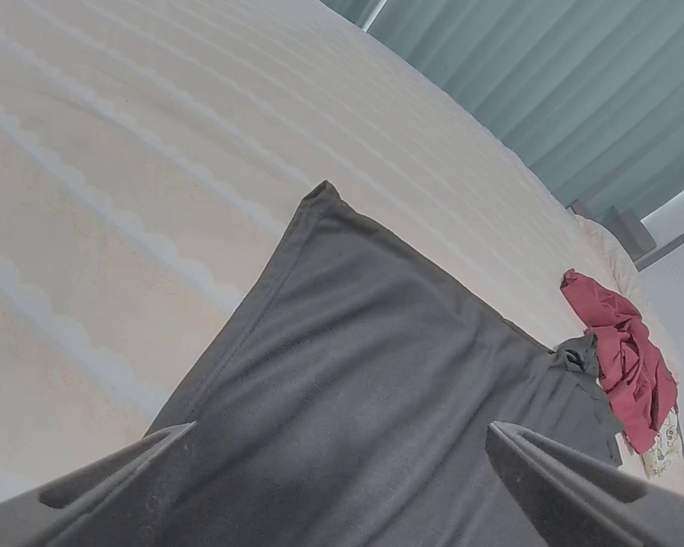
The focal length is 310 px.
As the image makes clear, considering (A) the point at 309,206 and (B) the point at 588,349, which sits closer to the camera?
(A) the point at 309,206

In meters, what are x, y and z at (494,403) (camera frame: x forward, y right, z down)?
(0.266, 0.144, 0.123)

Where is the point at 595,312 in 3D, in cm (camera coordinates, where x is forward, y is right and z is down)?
(52.5, 51.3, 7.7)

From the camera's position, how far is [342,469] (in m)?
0.165

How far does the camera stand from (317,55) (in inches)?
21.56

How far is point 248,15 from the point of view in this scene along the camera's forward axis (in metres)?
0.512

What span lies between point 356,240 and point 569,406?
359 mm

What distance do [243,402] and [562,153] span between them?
1.816 meters

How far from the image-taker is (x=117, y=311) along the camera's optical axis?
150mm

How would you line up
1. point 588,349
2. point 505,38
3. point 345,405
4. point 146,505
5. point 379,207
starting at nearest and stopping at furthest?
1. point 146,505
2. point 345,405
3. point 379,207
4. point 588,349
5. point 505,38

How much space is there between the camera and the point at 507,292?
1.354ft

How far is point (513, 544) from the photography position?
19.0cm

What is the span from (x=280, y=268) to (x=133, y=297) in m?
0.100

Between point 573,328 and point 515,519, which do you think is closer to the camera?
point 515,519

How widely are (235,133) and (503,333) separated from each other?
362 mm

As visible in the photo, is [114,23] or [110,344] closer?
[110,344]

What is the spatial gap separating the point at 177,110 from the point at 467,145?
2.327 ft

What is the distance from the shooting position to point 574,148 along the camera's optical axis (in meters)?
1.310

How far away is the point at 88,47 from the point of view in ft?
0.782

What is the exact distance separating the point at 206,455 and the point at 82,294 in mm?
110

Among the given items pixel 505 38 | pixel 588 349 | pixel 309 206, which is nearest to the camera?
pixel 309 206

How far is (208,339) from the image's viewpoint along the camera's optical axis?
0.172 meters

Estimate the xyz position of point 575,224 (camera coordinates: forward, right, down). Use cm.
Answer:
(113.7, 99.1, -20.9)
